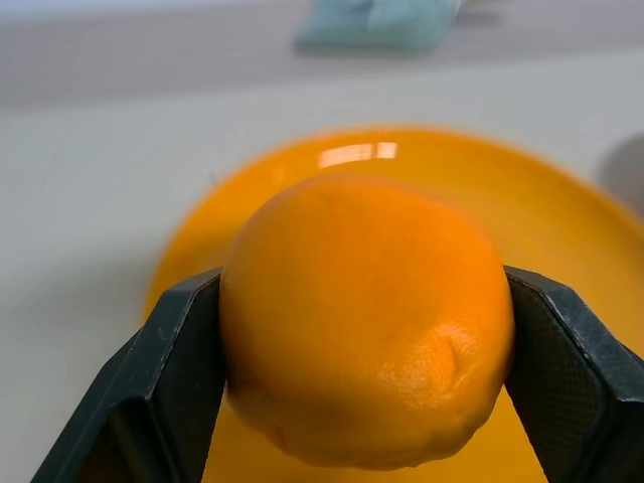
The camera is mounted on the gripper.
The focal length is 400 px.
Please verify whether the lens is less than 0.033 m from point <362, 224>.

No.

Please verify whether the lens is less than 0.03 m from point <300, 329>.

No.

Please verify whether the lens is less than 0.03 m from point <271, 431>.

No.

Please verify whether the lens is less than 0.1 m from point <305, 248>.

Yes.

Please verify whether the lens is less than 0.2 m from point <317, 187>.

Yes.

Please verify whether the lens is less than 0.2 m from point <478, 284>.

Yes.

